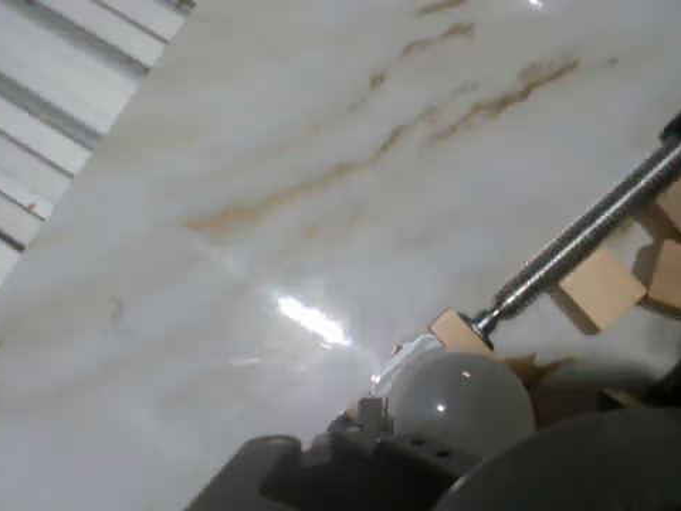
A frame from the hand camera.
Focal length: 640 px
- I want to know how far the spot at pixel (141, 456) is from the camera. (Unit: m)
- About 0.333 metres.
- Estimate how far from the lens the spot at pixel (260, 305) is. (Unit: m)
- About 0.343 metres.
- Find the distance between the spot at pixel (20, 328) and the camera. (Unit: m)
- About 0.346 metres.
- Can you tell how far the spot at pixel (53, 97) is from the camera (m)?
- About 0.367 metres.
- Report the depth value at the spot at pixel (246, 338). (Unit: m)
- About 0.340 metres.
